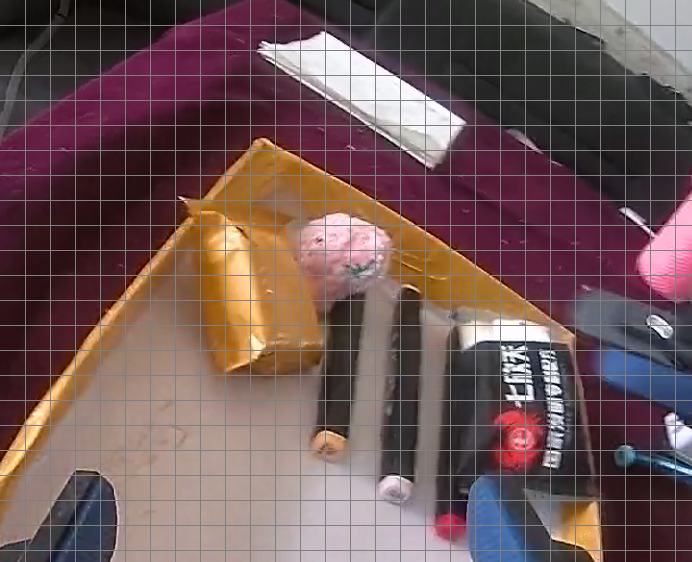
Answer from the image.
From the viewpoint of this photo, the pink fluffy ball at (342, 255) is 315 millimeters away.
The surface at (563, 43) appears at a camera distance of 1511 millimeters.
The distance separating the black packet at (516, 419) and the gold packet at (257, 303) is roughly 125 millimeters.
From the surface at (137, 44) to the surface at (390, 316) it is 1111 millimeters.
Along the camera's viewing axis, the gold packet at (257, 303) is 256 millimeters out.
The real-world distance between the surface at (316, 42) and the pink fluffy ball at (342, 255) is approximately 419 millimeters.
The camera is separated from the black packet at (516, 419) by 277 millimeters.
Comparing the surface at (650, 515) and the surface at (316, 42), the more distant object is the surface at (316, 42).
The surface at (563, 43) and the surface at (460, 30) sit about 289 millimeters from each other.
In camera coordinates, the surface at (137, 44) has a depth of 1228 millimeters.
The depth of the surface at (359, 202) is 360 millimeters.
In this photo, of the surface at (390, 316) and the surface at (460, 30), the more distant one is the surface at (460, 30).
